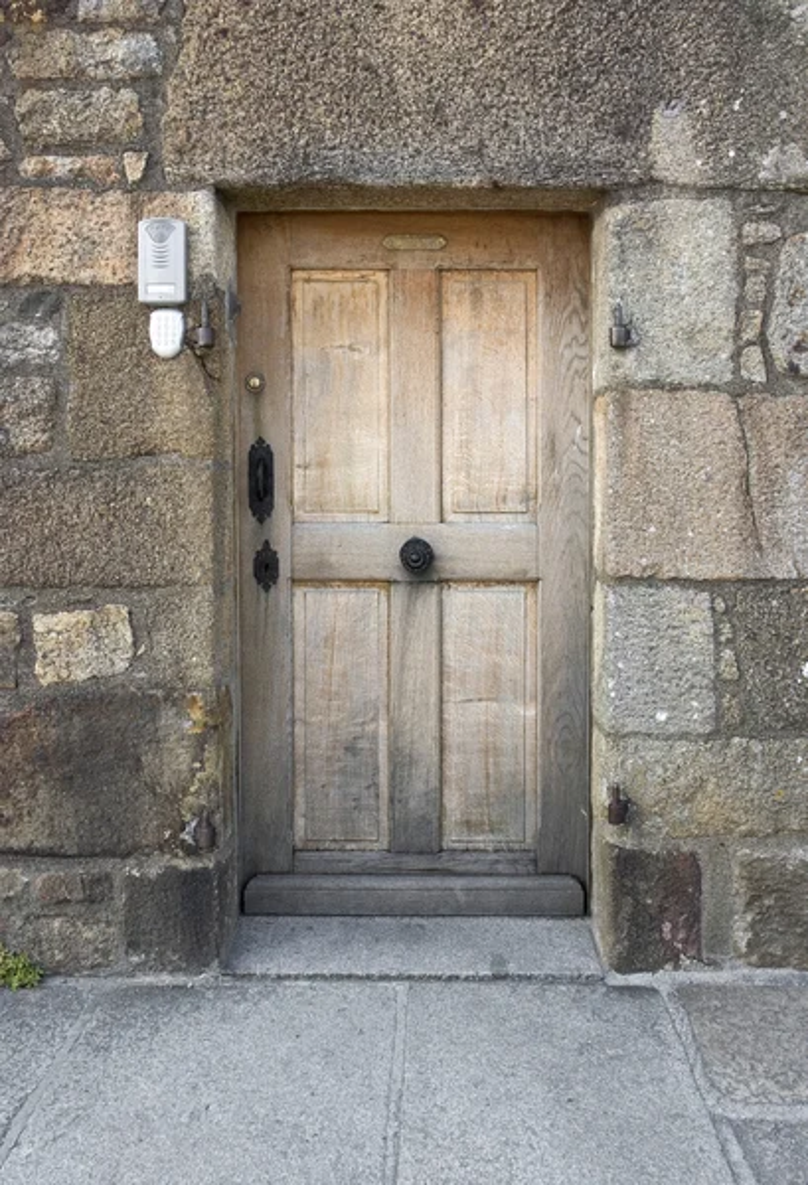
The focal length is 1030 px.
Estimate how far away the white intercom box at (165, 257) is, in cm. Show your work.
Endpoints: (162, 217), (162, 307)
Real size ≈ 22.0 cm
Apparent size = 307 - 217 = 90 px
Distance = focal length · real size / apparent size = 1030 · 22.0 / 90 = 251.8 cm
